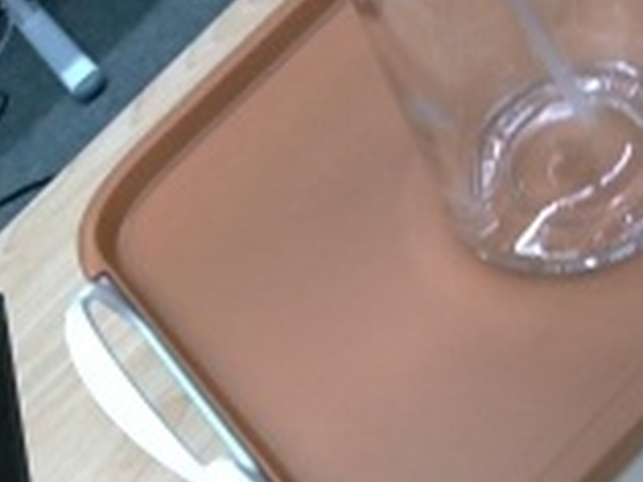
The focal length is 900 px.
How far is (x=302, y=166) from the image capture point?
0.256 m

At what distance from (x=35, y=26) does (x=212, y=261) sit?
1.792m

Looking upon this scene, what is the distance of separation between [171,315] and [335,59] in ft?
0.304

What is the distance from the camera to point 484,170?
0.183 m

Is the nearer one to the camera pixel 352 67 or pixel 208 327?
pixel 208 327

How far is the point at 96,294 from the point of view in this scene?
0.240 metres

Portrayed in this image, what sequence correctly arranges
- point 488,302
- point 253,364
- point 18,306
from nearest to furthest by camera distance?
point 488,302 → point 253,364 → point 18,306

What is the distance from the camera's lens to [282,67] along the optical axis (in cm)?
28.7

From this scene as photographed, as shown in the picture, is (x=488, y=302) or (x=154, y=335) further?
(x=154, y=335)

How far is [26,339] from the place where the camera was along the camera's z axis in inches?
16.55

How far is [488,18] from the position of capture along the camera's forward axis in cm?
15.9

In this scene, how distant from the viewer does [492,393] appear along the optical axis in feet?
0.616

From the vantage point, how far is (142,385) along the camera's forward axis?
368 mm

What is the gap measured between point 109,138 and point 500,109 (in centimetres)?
34.2

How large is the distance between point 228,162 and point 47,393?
0.176m

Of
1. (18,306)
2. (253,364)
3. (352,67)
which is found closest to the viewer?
(253,364)

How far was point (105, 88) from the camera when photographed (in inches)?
69.03

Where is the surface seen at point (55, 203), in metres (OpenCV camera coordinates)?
(-0.136, -0.018, 0.472)

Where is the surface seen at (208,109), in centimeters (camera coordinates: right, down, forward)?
(-3.5, -4.0, 28.6)

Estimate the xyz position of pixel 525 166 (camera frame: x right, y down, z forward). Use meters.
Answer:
(0.041, -0.015, 0.180)

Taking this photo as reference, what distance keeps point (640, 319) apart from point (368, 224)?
7.6 cm

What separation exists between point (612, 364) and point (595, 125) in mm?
48
